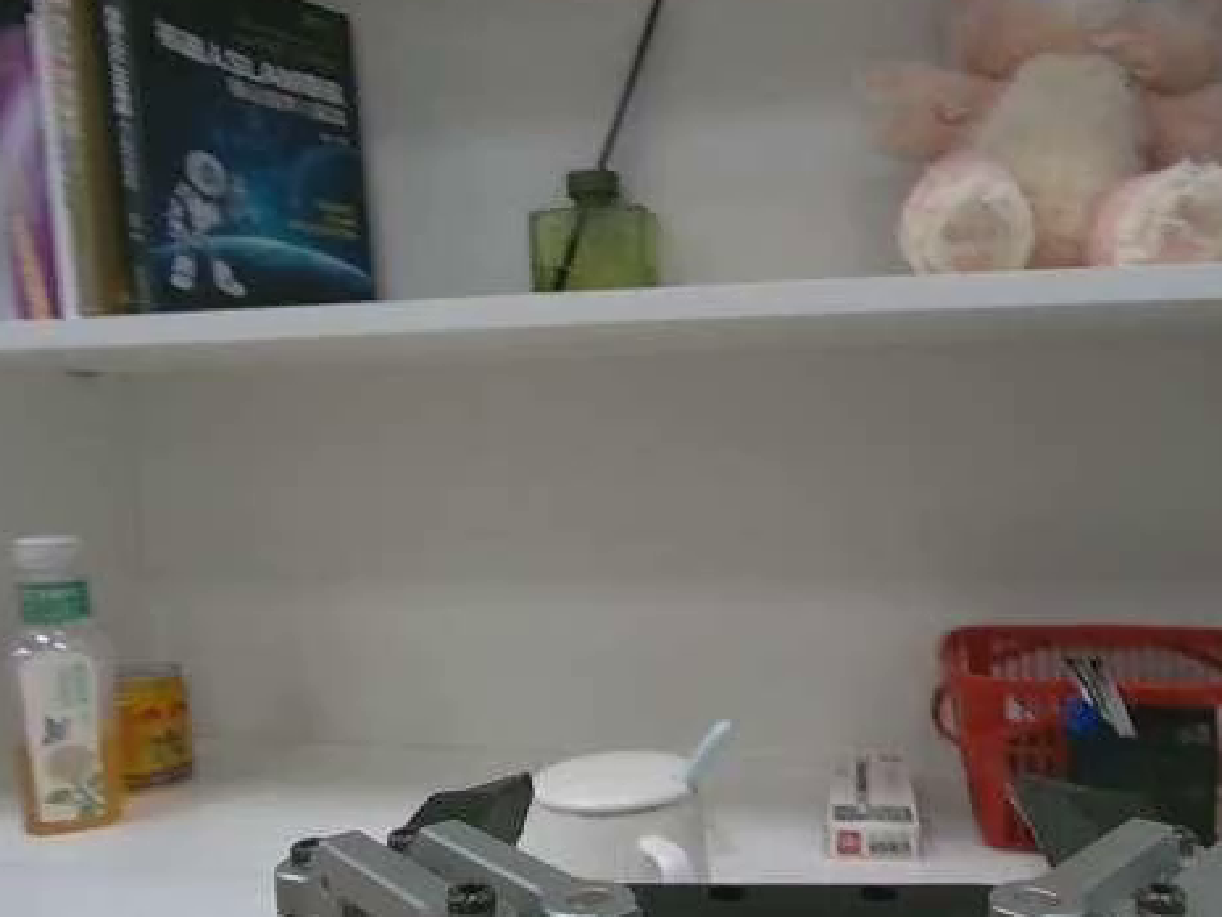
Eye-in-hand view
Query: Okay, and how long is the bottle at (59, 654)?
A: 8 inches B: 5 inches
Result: A
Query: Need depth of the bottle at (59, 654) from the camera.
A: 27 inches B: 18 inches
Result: A
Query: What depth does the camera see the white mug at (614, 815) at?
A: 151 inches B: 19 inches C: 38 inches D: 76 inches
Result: B
